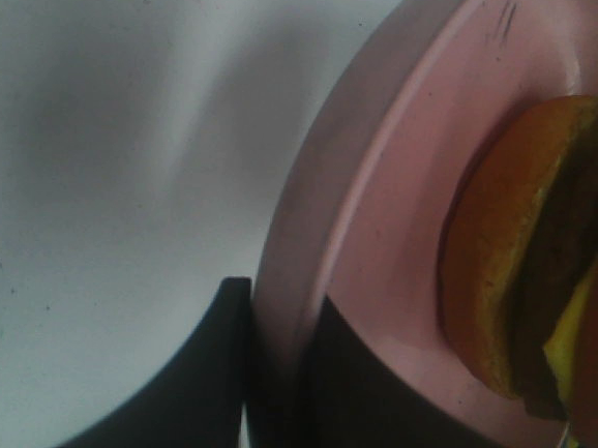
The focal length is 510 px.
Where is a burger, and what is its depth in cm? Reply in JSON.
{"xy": [500, 262], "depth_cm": 14.6}
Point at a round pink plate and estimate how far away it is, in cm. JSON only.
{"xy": [400, 158], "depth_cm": 14.2}
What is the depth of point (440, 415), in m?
0.067
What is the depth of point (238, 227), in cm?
24.8
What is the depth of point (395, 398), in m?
0.070
